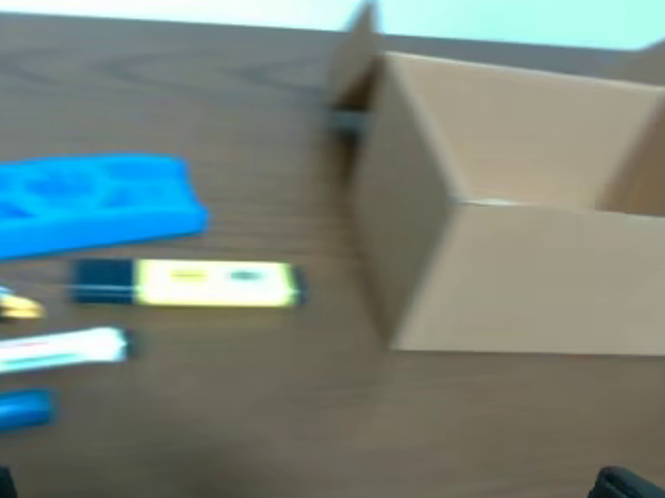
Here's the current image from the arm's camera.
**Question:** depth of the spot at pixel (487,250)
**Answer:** About 27.3 centimeters.

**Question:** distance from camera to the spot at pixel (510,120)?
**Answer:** About 39.7 centimeters.

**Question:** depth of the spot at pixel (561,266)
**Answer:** About 28.5 centimeters.

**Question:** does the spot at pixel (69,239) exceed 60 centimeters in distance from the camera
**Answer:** No.

